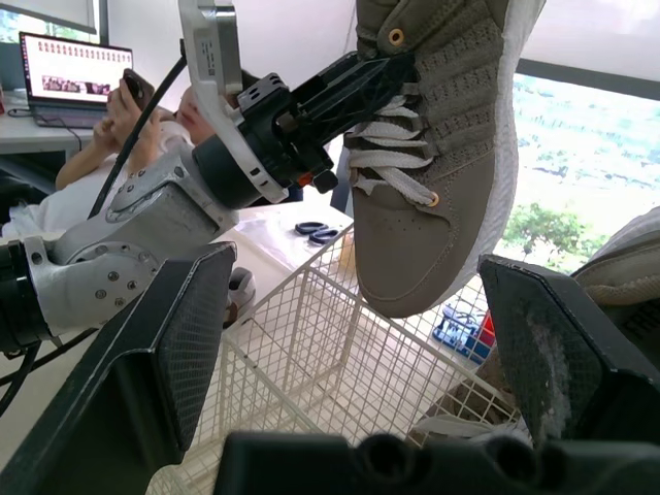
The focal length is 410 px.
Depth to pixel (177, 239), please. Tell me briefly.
Looks like 218 mm.
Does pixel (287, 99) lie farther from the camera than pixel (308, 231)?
no
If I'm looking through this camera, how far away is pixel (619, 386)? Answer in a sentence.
It's roughly 59 mm from the lens.
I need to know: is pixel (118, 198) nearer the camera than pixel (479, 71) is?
no
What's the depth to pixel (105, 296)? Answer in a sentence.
I'd say 211 mm.
